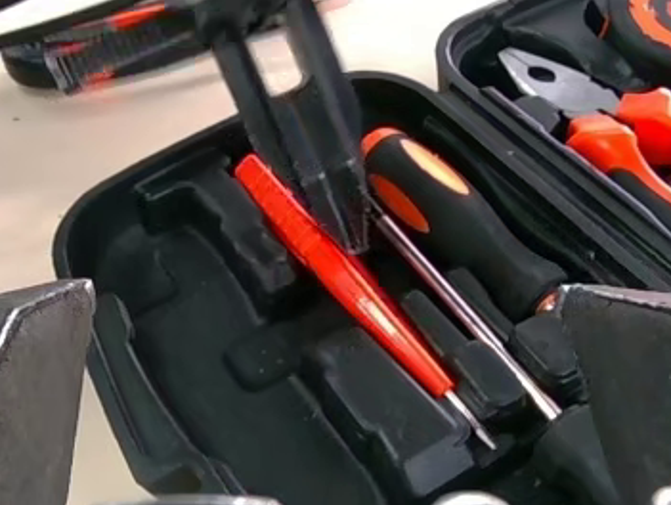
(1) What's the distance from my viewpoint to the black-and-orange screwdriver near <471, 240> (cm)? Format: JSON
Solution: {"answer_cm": 22.7}
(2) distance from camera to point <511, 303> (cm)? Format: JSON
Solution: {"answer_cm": 21.9}
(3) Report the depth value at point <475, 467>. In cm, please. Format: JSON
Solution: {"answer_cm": 19.0}
